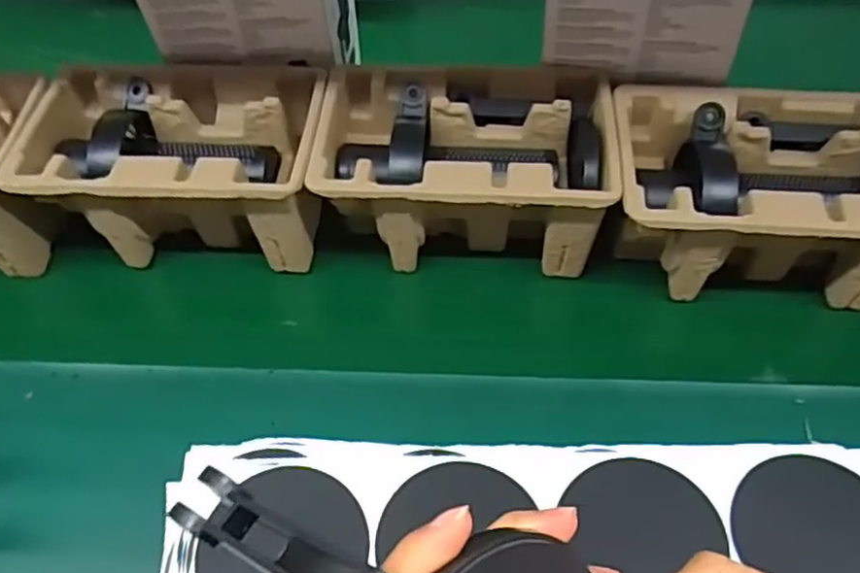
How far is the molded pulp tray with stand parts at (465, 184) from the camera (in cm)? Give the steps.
Endpoints: (304, 180), (622, 184)
Real span ≈ 25.9 cm
Span in pixels = √((622 − 304)² + (184 − 180)²) = 318 px
Focal length ≈ 700 px
Distance = focal length × real span ÷ span in pixels = 700 × 25.9 ÷ 318 = 57.0 cm
